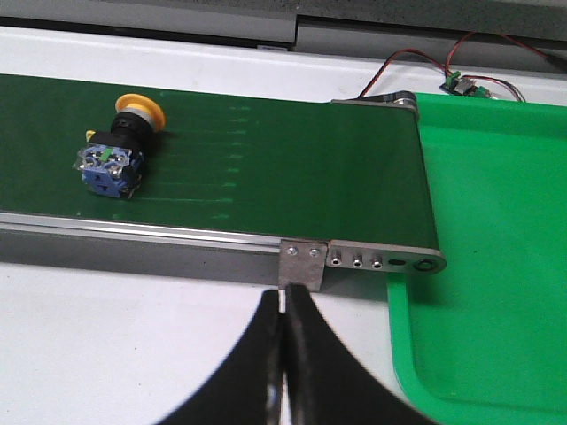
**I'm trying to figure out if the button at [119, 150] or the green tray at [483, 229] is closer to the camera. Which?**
the button

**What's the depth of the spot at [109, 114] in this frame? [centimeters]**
about 36.4 cm

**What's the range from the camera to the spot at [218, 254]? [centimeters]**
about 33.3 cm

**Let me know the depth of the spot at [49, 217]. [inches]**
about 11.8 in

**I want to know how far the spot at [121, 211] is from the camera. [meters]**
about 0.305 m

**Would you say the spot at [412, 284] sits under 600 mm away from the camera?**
yes

